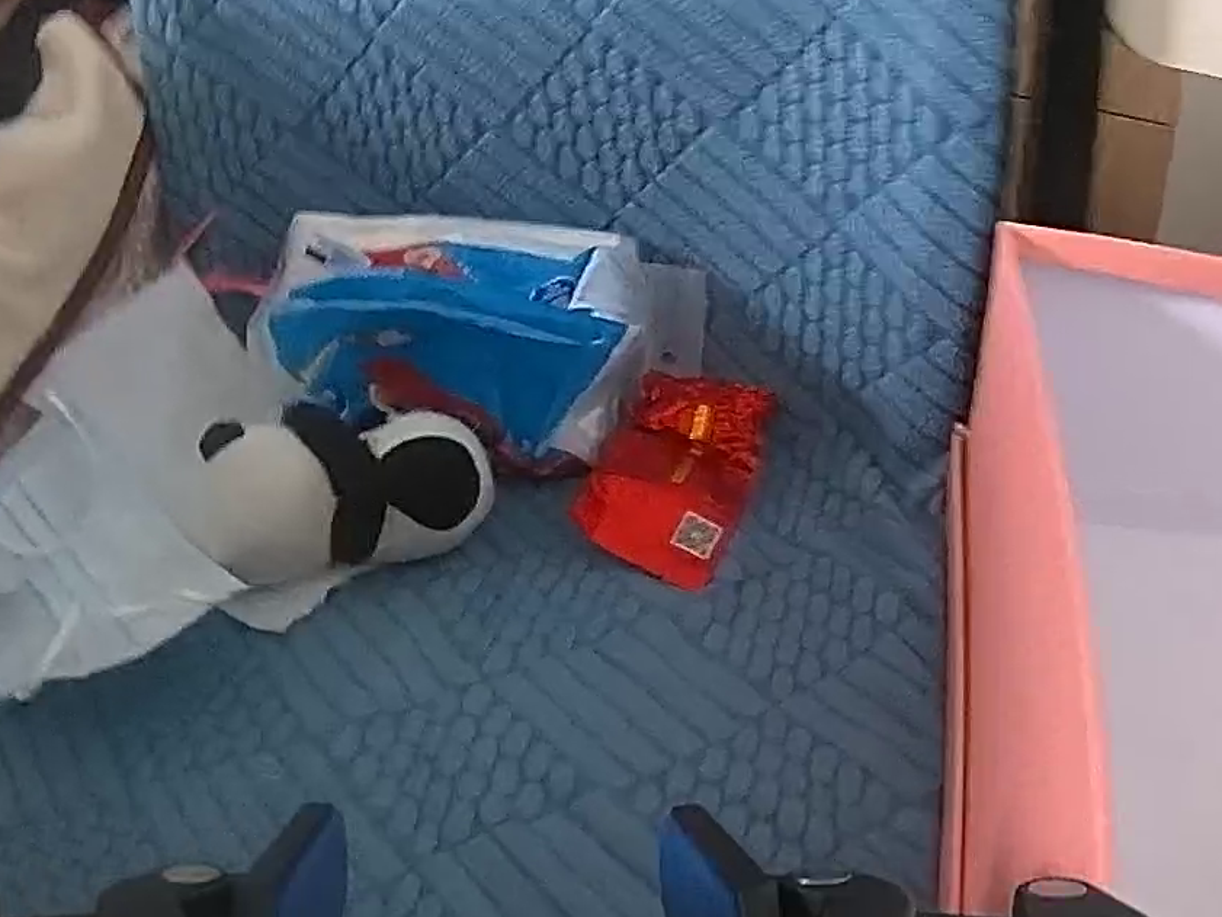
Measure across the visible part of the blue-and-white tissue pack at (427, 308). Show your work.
Actual span ~ 15.4 cm
Edges: (280, 264), (644, 373)
Span in pixels = sqrt((644 - 280)**2 + (373 - 264)**2) = 380 px
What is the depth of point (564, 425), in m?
0.406
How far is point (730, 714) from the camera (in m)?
0.328
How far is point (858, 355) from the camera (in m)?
0.391
